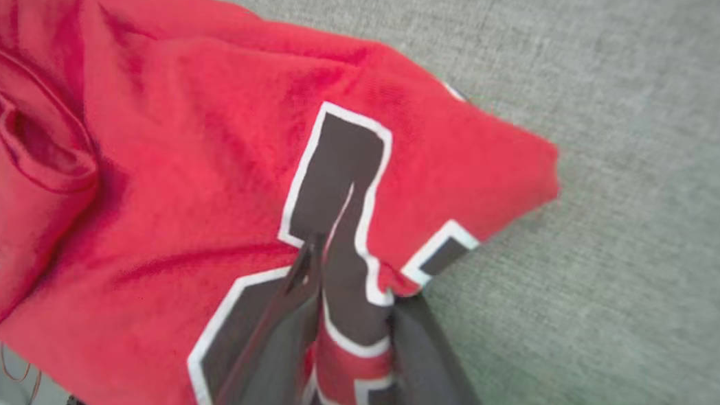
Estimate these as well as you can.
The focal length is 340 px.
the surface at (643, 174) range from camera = 7.9 centimeters
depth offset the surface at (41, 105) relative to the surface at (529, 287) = 4.1 centimeters
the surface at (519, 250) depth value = 8.7 centimeters
